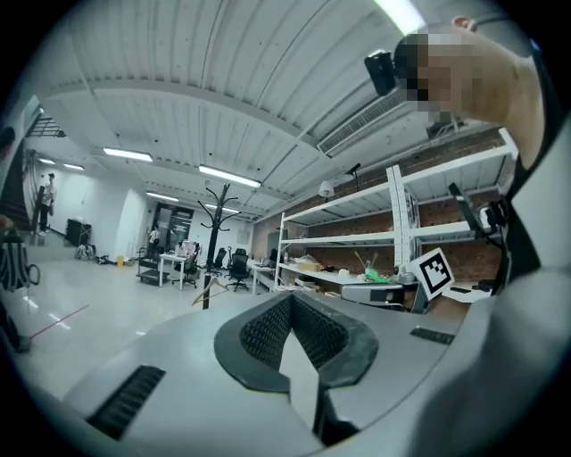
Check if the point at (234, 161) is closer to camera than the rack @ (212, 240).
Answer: no
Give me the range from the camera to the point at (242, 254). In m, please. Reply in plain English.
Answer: As far as I can tell, the point at (242, 254) is 4.1 m from the camera.
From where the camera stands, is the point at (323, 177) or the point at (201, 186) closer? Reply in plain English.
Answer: In this photo, of the point at (323, 177) and the point at (201, 186), the one closer to the camera is the point at (323, 177).
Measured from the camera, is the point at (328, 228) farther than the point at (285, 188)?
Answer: no
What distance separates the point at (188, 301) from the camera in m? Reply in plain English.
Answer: The point at (188, 301) has a depth from the camera of 2.2 m.
